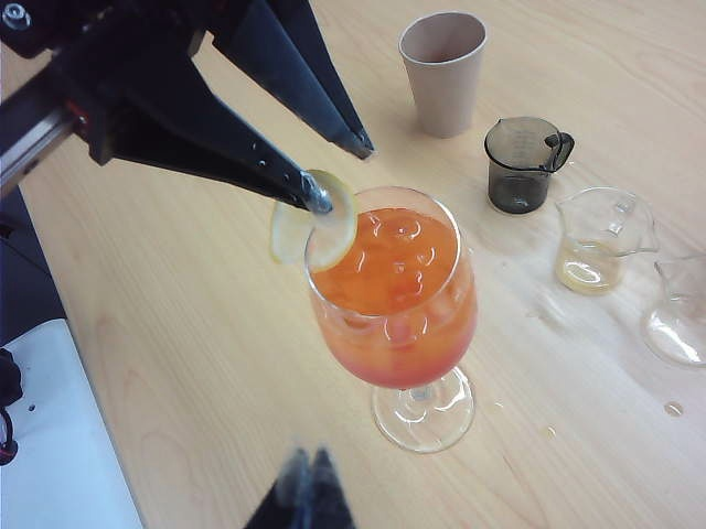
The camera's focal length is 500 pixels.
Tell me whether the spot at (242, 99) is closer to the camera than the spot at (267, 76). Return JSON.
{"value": false}
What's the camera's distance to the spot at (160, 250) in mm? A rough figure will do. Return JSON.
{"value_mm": 496}
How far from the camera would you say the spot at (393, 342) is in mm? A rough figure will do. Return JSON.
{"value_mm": 198}
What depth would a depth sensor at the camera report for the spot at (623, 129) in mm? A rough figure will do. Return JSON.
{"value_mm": 469}
